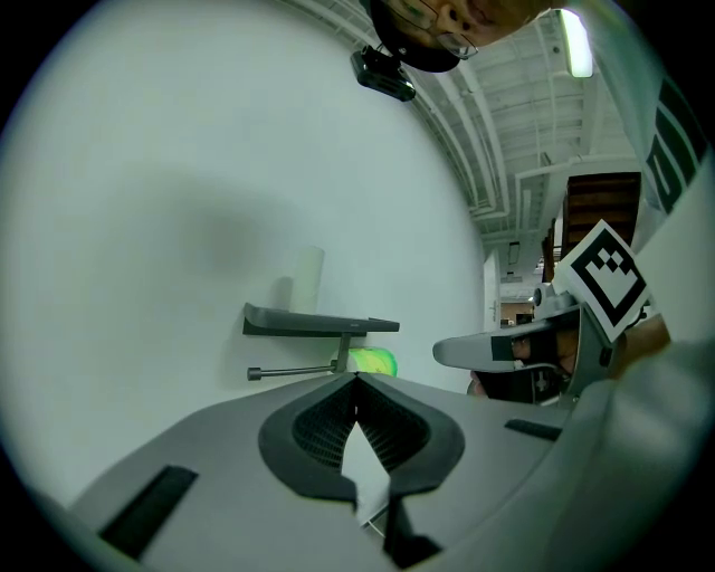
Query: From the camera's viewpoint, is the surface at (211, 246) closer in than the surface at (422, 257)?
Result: yes
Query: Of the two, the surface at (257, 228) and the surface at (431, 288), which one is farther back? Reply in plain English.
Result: the surface at (431, 288)
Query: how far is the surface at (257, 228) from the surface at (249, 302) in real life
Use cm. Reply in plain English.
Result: approx 11.8 centimeters
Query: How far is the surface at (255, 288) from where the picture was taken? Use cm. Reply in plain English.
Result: 23.8 centimeters.
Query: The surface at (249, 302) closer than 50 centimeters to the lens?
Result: yes
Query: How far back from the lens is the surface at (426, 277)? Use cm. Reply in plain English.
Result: The depth is 67.8 centimeters.
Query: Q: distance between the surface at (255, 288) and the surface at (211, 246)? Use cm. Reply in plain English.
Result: They're about 9.1 centimeters apart.
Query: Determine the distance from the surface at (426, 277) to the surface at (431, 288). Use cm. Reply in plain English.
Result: approx 7.8 centimeters
